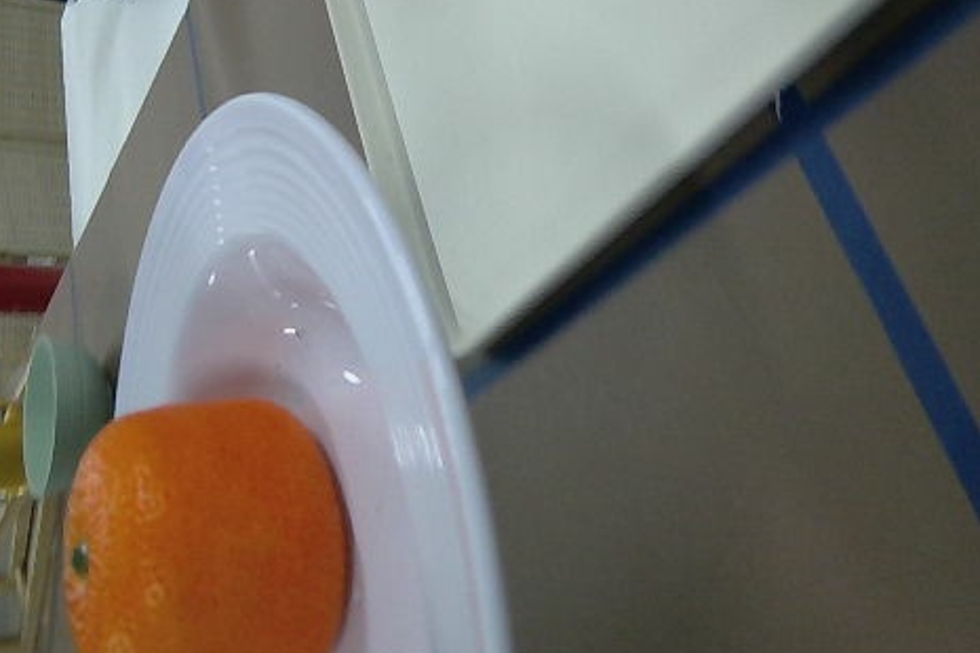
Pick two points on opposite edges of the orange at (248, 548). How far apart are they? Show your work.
True size: about 5.9 cm
Endpoints: (66, 548), (348, 548)
Size in pixels = 348 - 66 = 282 px
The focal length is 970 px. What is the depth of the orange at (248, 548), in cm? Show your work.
Distance from the camera = focal length * true size / size in pixels = 970 * 5.9 / 282 = 20.3 cm
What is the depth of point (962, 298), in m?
0.228
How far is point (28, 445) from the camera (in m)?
0.890
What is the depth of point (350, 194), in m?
0.159
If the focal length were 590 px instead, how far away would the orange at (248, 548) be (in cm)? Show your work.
Distance from the camera = focal length * true size / size in pixels = 590 * 5.9 / 282 = 12.3 cm
